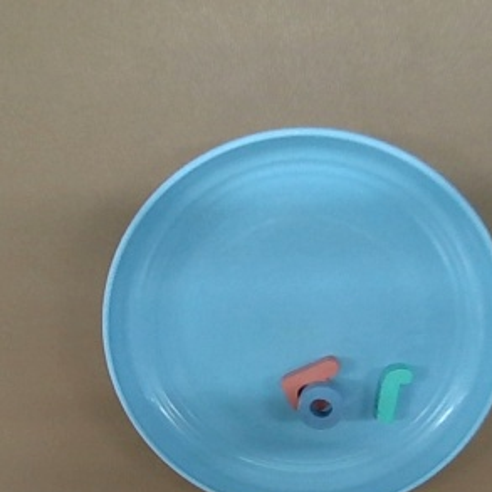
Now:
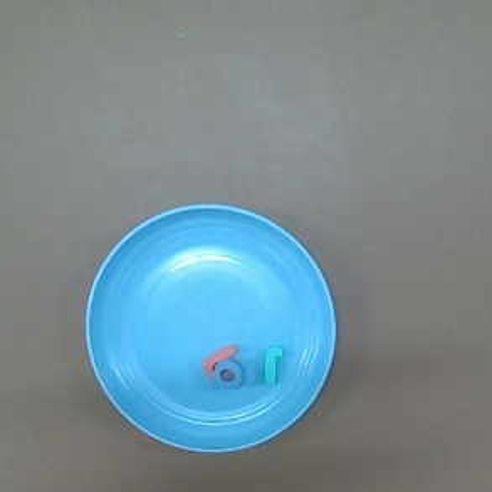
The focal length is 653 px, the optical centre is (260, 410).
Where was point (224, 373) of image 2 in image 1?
[315, 404]
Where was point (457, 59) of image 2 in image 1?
out of view
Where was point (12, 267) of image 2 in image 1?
out of view
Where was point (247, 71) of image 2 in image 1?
out of view
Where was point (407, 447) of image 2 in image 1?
out of view
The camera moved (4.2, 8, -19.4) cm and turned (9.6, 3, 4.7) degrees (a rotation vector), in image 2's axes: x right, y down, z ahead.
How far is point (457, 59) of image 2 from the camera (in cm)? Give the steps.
Match in image 1: out of view, so can't triangulate
Depth ≈ 48.9 cm
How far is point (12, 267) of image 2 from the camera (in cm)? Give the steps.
Match in image 1: out of view, so can't triangulate
Depth ≈ 52.2 cm
